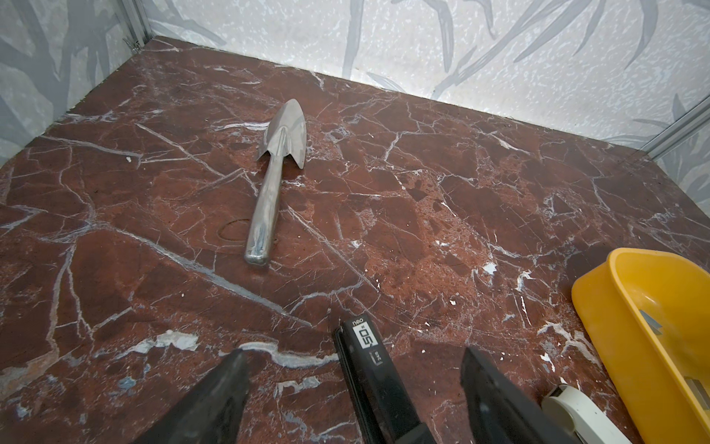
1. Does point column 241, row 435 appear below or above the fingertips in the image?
below
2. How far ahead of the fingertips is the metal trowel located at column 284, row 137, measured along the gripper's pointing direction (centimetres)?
28.0 centimetres
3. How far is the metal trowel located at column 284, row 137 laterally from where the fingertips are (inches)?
3.4 inches left
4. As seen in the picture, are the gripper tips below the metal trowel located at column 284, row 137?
yes
